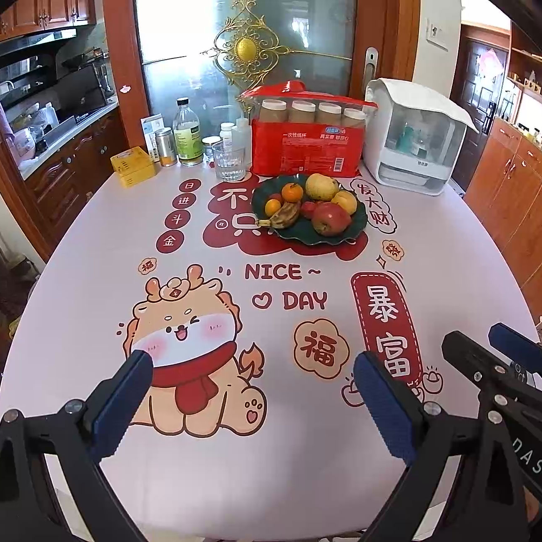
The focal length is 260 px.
**Question:** For the log: distance between the apple at x=331, y=218 and the banana at x=285, y=215? Report lengths in m. Number only.
**Answer:** 0.083

**Question:** For the log: distance between the tabletop at x=85, y=292 and the pear at x=321, y=186? Report lengths in m. Number only.
**Answer:** 0.500

**Question:** Need depth of the tabletop at x=85, y=292 from the camera. Report lengths in m. Number only.
**Answer:** 0.401

**Question:** Quick one: is the apple at x=331, y=218 under 0.03 metres wide?
**Answer:** no

